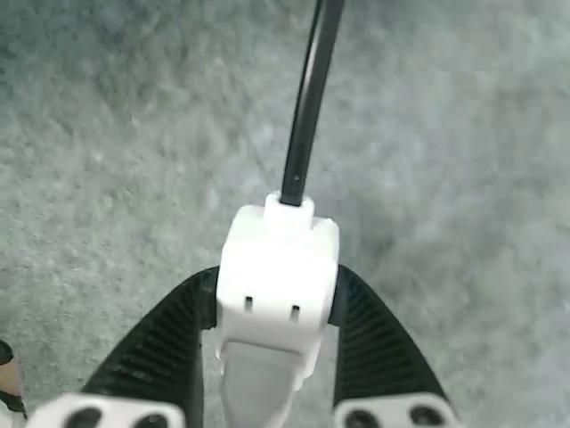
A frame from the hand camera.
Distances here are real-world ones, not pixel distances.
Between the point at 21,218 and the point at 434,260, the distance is 17.9 centimetres.
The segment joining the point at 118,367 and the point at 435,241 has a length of 13.0 centimetres.
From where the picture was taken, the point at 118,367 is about 8.2 centimetres away.
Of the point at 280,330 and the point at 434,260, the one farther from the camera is the point at 434,260.
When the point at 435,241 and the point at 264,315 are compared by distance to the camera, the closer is the point at 264,315.
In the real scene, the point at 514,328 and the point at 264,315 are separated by 13.8 centimetres, point to point.
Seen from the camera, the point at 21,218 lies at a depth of 17.4 centimetres.
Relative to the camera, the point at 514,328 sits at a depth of 19.0 centimetres.
